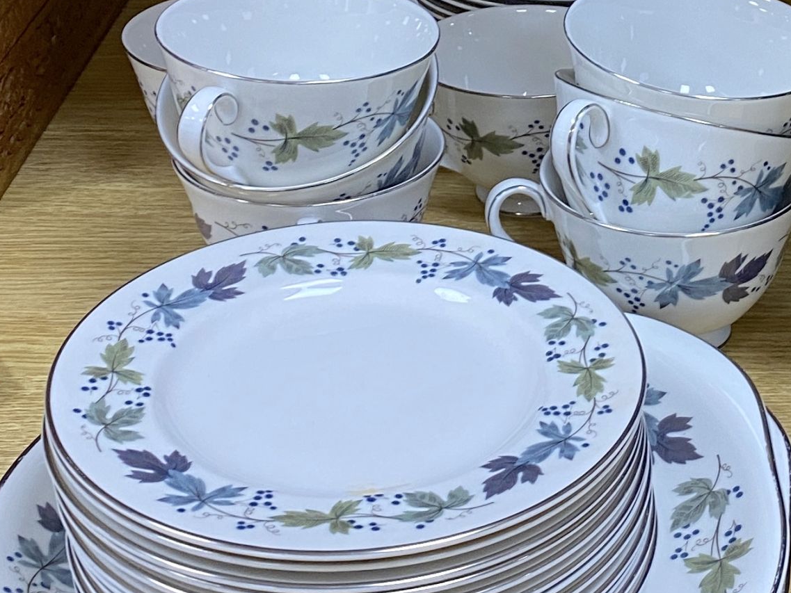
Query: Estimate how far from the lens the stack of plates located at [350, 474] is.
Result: roughly 0.822 m
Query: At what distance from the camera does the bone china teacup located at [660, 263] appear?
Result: roughly 0.976 m
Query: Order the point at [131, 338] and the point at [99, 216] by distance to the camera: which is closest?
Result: the point at [131, 338]
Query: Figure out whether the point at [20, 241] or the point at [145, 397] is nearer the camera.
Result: the point at [145, 397]
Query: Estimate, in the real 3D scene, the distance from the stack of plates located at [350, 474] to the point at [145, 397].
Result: roughly 0.069 m
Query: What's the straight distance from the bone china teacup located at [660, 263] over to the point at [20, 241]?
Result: roughly 0.263 m
